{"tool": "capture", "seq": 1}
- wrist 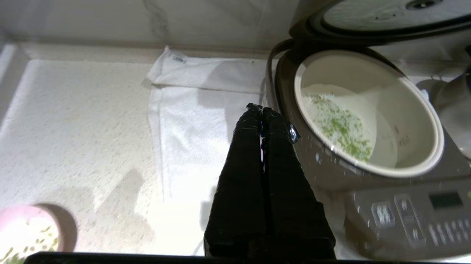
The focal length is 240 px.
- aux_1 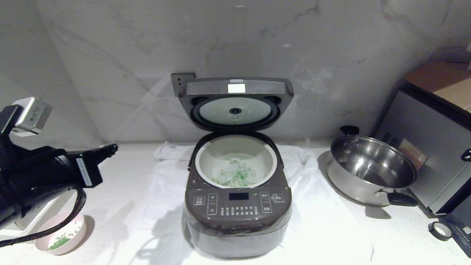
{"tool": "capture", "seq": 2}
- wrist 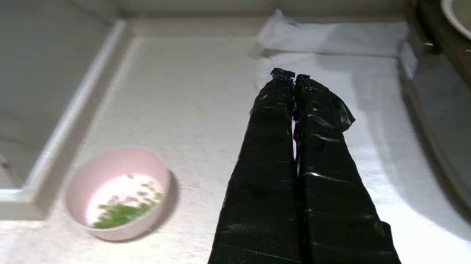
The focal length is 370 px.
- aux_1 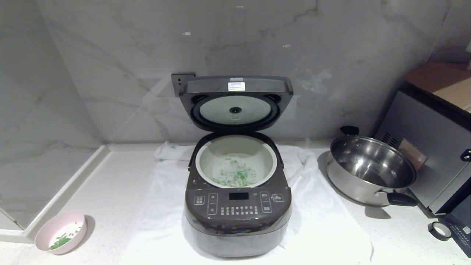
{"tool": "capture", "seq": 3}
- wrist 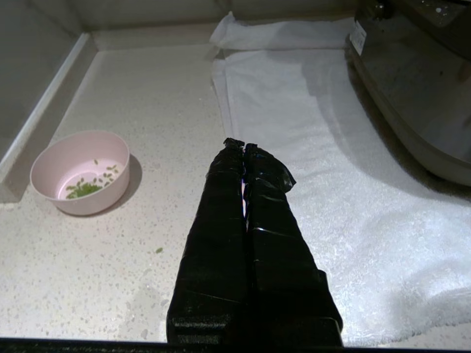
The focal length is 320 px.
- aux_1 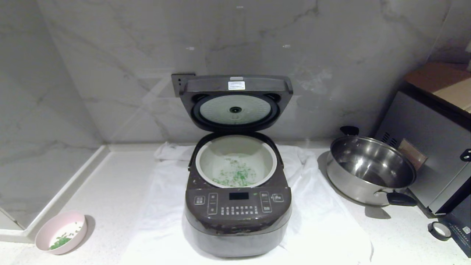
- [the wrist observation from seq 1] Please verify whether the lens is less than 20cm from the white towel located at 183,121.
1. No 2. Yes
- 1
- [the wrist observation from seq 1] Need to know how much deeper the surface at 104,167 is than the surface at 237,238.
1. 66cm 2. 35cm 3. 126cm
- 2
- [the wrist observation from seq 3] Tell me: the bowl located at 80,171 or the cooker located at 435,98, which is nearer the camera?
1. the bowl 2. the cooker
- 2
